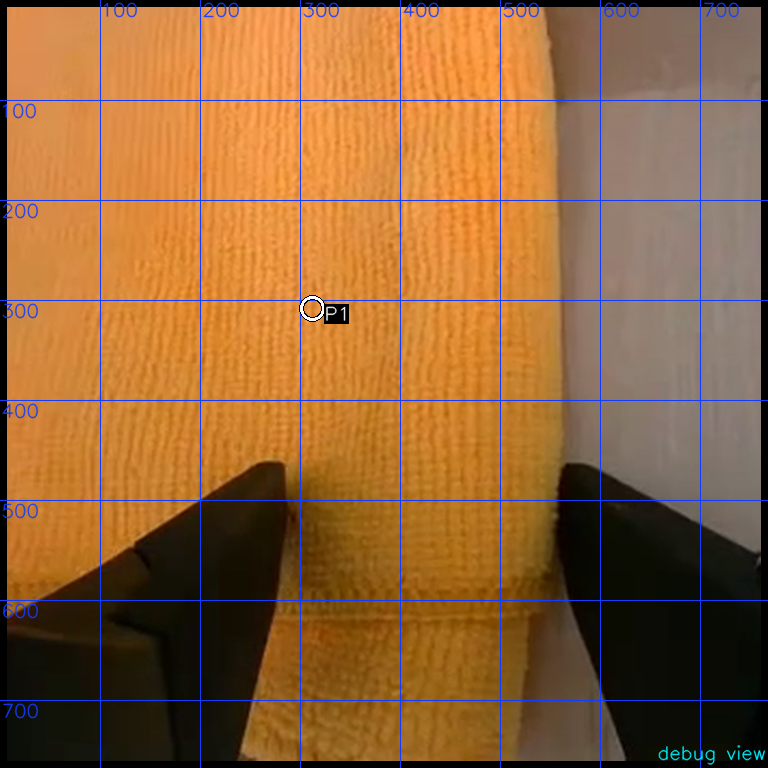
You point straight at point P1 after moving 2 centimetres to the left and 3 centimetres up.
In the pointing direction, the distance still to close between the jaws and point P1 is 2 centimetres.
